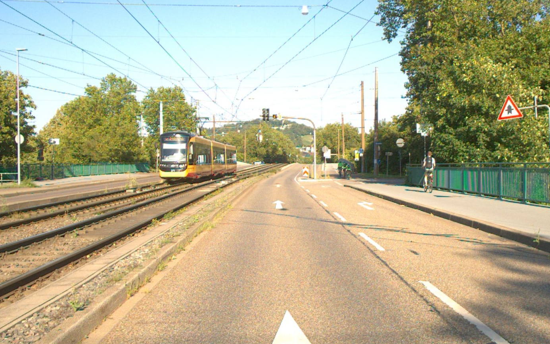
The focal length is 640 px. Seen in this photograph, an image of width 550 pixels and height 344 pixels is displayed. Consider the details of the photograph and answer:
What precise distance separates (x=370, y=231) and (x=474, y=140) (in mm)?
23138

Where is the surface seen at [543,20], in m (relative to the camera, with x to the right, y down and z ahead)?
(17.30, -9.27, 40.67)

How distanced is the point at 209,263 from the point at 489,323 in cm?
483

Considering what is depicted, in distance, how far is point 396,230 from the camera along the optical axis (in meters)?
14.9

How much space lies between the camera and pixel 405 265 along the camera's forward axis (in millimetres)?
9678

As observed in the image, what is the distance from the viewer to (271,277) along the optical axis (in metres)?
8.69

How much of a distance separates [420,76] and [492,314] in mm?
36133

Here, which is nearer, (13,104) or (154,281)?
(154,281)

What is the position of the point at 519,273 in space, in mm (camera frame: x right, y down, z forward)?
(3525, 1391, 9172)

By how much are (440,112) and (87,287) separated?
2838 centimetres

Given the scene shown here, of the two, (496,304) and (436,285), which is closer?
(496,304)

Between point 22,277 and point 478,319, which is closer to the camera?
point 478,319

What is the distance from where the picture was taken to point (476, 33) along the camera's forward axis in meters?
40.1

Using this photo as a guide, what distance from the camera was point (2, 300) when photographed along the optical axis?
23.7ft

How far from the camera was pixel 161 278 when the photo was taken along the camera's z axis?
8523mm

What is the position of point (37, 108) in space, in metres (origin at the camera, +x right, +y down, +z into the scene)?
(-19.19, -4.93, 52.20)

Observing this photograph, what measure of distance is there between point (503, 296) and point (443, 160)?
29.2m

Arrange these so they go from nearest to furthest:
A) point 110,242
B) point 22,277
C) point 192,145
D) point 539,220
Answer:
point 22,277
point 110,242
point 539,220
point 192,145

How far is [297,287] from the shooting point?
8.00m

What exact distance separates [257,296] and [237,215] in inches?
455

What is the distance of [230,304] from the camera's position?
707cm

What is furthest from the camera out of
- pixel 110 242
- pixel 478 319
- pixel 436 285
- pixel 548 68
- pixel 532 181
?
pixel 548 68

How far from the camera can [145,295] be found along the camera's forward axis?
746 cm
